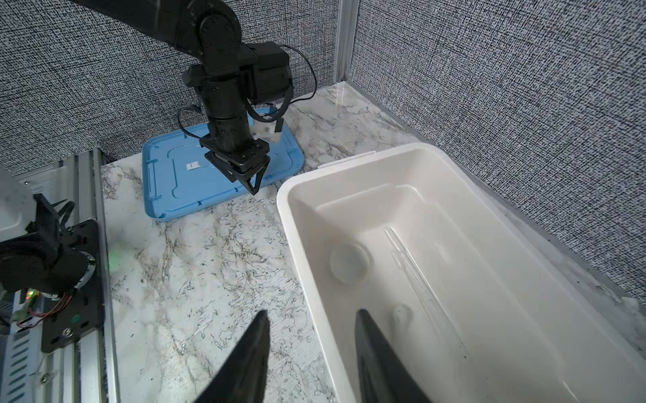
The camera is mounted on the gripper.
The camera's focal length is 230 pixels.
**Question:** How far to the side of the end effector does the white tub near (384, 153) lie (inches)? Return JSON. Use signs: + is right.
**Answer:** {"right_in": 3.9}

**Question:** gripper pushed 6 inches where it points... still short of the small round dish near (349, 262)? Return JSON.
**Answer:** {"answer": true}

**Question:** Does the small round dish near (349, 262) lie on the left-hand or right-hand side of the gripper? Return JSON.
**Answer:** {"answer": "right"}

